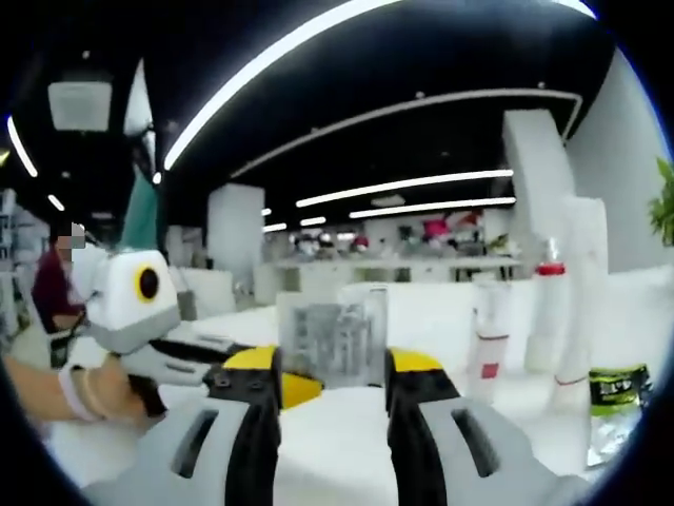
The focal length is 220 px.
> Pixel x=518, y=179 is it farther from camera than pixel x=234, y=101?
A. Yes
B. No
B
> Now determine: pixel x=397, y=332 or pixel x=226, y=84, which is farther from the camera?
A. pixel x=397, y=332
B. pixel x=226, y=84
B
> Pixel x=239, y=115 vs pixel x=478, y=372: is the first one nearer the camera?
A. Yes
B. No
B
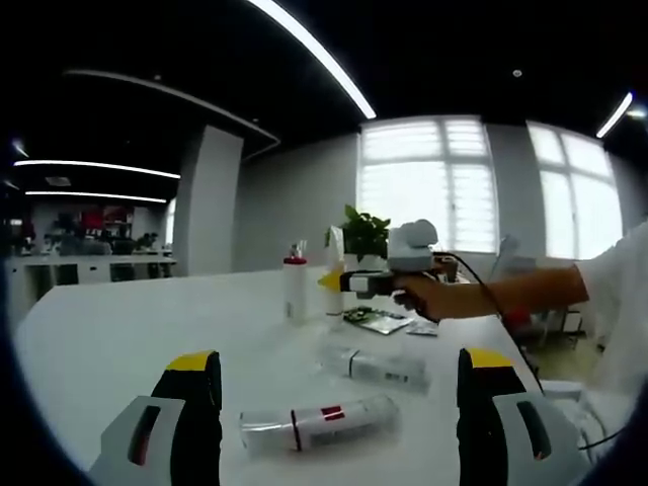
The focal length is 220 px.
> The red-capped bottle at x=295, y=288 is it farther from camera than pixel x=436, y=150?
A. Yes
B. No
B
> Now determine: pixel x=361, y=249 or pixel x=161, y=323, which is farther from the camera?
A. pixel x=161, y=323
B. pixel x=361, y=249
B
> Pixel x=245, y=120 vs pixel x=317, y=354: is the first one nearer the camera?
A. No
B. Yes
A
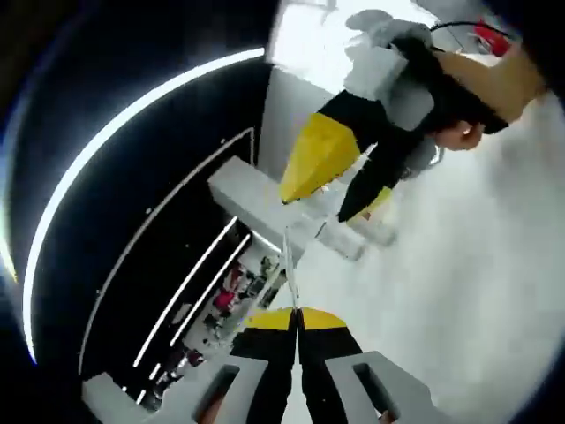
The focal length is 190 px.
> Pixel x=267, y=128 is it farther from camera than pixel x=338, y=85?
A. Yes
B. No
A
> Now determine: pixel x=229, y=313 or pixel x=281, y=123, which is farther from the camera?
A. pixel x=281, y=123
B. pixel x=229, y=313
B
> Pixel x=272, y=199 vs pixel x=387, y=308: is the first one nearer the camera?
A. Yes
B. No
B
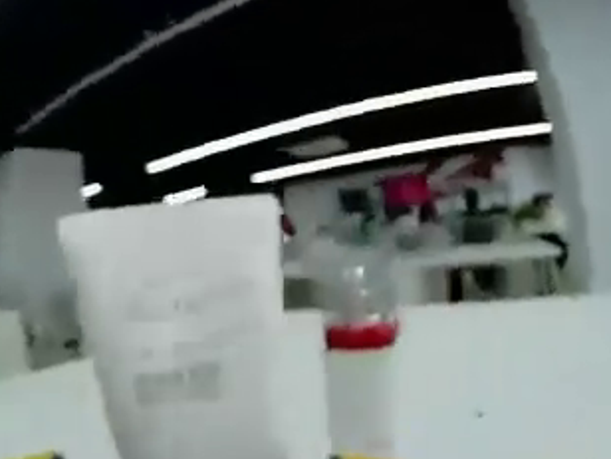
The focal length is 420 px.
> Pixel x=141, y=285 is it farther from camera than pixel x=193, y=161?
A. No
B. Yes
A
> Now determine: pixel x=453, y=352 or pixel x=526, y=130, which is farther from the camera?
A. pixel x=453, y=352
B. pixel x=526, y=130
B
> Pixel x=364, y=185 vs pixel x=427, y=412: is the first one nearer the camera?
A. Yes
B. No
B
